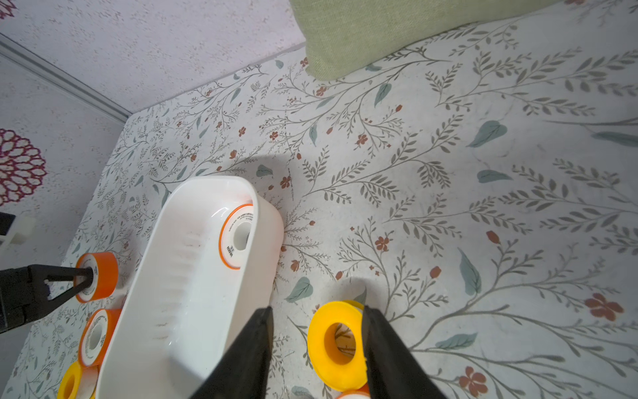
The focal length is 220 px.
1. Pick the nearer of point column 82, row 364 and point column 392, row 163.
Point column 392, row 163, I think.
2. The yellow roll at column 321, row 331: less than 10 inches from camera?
Yes
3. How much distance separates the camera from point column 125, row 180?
20.7 inches, roughly.
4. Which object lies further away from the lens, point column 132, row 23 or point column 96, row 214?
Point column 96, row 214 sits farther back.
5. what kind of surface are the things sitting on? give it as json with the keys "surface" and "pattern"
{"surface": "a pale printed cloth", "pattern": "leafy vines and small flowers"}
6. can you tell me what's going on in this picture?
a black gripper is over a yellow ring-shaped roll next to an open bin with a roll inside, while another gripper at the left holds a roll.
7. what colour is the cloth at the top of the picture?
the cloth is green.
